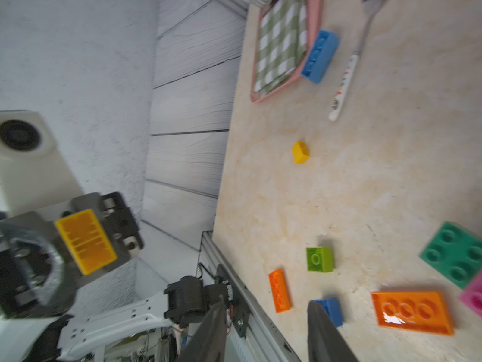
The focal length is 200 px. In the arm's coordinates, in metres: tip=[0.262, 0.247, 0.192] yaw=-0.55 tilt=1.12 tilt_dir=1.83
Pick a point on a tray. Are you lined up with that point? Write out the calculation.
Tray: at (273, 92)
Where the gripper would land if lowered straight down: (426, 274)
Offset right in the image ~ -0.232 m
Offset up in the image ~ 0.317 m
Image right, in the arm's axes = (cos(yaw), sin(yaw)) = (cos(-0.55), sin(-0.55)) = (0.853, -0.523)
Image up, in the arm's axes = (-sin(yaw), cos(yaw)) = (0.523, 0.853)
Move = offset right * image right + offset up * image up = -0.232 * (0.853, -0.523) + 0.317 * (0.523, 0.853) = (-0.032, 0.392) m
Goal = tip + move = (0.262, 0.247) + (-0.032, 0.392) = (0.230, 0.639) m
Distance to move = sqrt((-0.032)**2 + 0.392**2) = 0.393 m
Lined up (within 0.02 m)? 0.393 >= 0.02, so no
